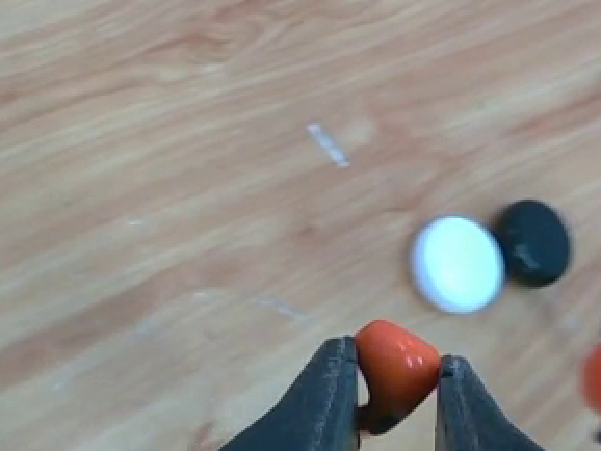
> distance from camera to point 506,36?
approximately 19.4 inches
> Under 9 inches from the camera, point 516,77?
nope
> Give the depth of point 404,427 relative to the camera.
approximately 14.8 inches
> From the camera's viewpoint, is point 34,435 closer in than point 248,213?
yep
> Find the distance between point 121,152 and the camera.
approximately 14.2 inches
> What's the camera's distance to point 48,144?
approximately 13.8 inches
> Work out how far point 404,427 is from point 248,213.
approximately 4.9 inches
